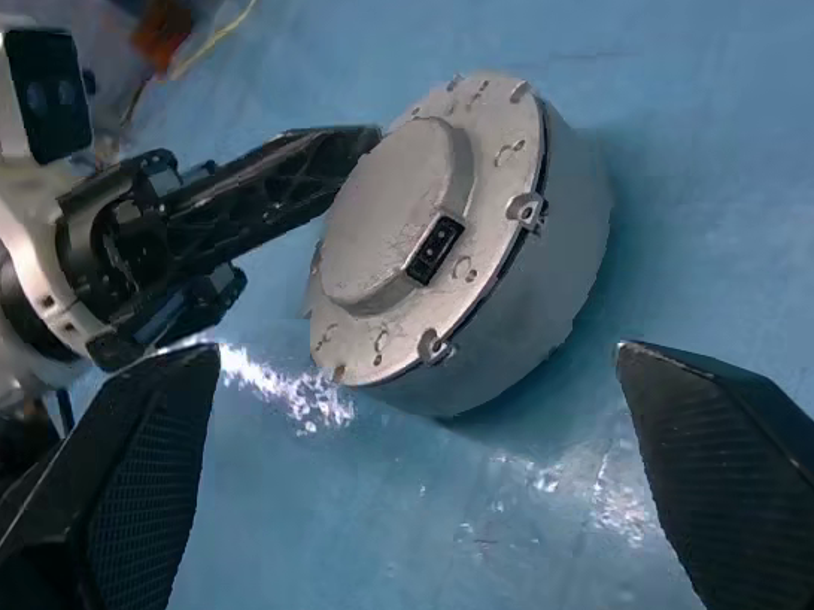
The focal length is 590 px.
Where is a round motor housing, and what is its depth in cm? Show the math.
Position in the image: (458, 257)
Edge pixels: (385, 400), (537, 95)
Span in the image = √((537 − 385)² + (400 − 95)²) = 341 px
Real span ≈ 9.3 cm
Distance from the camera = focal length × real span / span in the image = 590 × 9.3 / 341 = 16.1 cm
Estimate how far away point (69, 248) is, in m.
0.191
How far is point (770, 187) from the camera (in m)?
0.150
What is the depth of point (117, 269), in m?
0.195
